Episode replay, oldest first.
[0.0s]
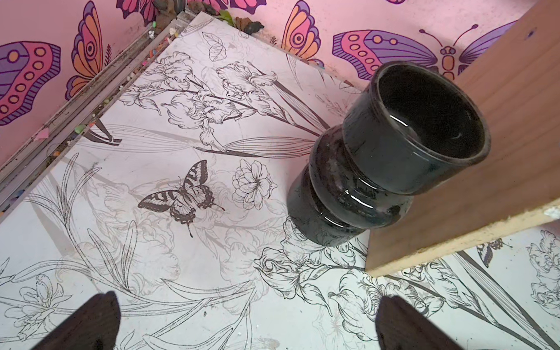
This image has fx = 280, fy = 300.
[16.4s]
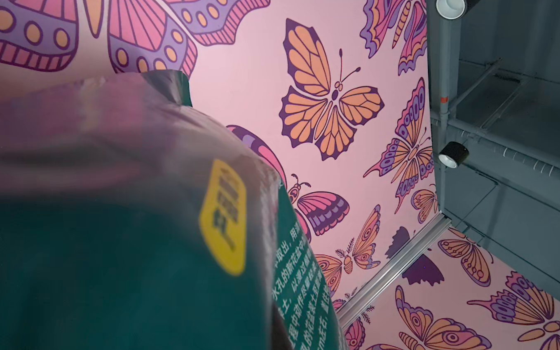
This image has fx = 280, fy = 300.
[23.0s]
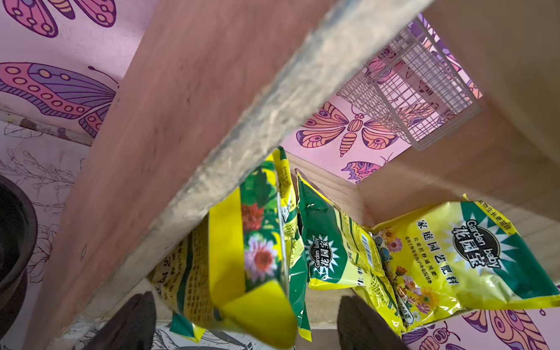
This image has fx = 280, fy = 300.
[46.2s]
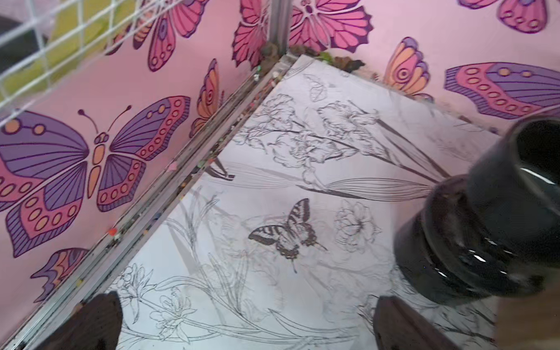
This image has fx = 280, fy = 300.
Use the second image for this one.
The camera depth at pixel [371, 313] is eight hundred nine millimetres.
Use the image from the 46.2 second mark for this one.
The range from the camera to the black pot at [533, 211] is one hundred ninety-three millimetres.
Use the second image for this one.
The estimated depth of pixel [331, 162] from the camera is four hundred seventy-one millimetres.
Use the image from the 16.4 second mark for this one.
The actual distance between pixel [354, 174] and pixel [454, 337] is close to four hundred ninety-one millimetres.
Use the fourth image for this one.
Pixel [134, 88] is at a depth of two hundred ninety-one millimetres.
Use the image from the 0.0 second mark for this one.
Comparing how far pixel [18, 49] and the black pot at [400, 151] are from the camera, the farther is pixel [18, 49].
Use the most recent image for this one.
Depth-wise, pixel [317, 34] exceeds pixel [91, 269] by two hundred six millimetres.
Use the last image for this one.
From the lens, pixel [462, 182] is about two hundred seventy-two millimetres away.
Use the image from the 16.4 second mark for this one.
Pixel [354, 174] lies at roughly five hundred thirty-two millimetres from the camera.
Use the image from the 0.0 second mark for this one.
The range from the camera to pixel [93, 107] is three hundred twenty-eight millimetres.
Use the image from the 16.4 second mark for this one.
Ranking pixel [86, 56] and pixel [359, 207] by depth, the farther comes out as pixel [359, 207].
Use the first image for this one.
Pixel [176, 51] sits three hundred ninety-seven millimetres from the camera.
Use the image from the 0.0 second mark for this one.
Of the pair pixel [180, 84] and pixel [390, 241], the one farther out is pixel [180, 84].
